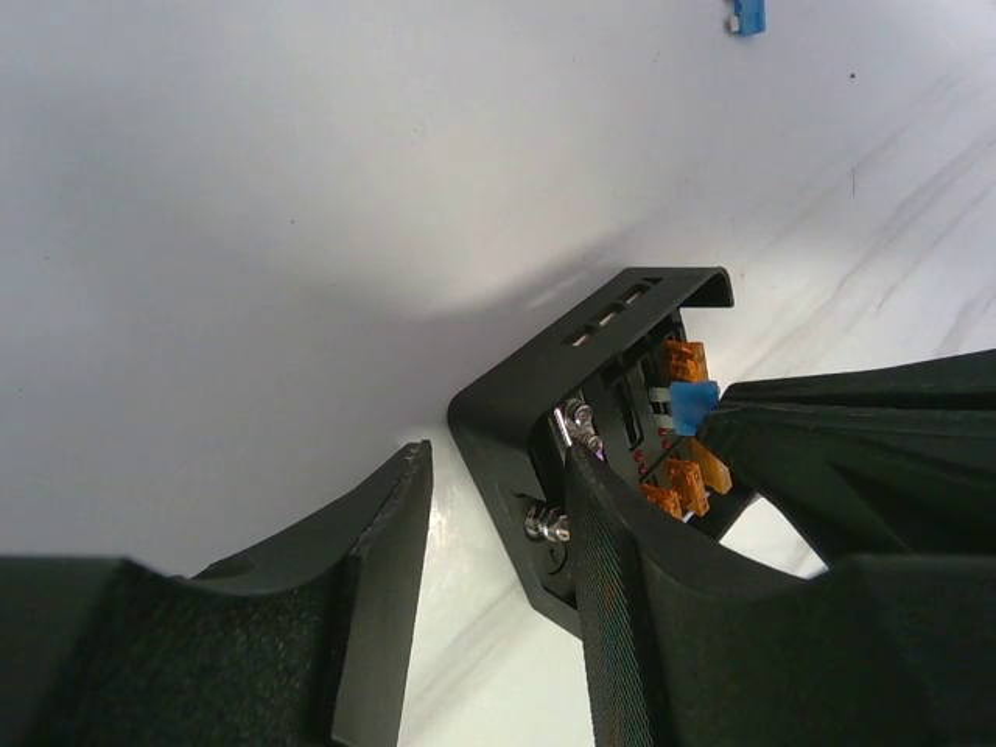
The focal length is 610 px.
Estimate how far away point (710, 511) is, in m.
0.197
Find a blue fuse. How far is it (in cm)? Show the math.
Location: (693, 400)
Opposite edges: (694, 383), (694, 433)
Apparent span = 433 − 383 = 50 px
Physical span ≈ 1.4 cm
Depth = focal length × physical span / apparent span = 610 × 1.4 / 50 = 17.1 cm
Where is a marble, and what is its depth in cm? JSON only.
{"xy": [288, 217], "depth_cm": 12.8}
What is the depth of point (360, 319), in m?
0.142
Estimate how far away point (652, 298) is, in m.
0.171
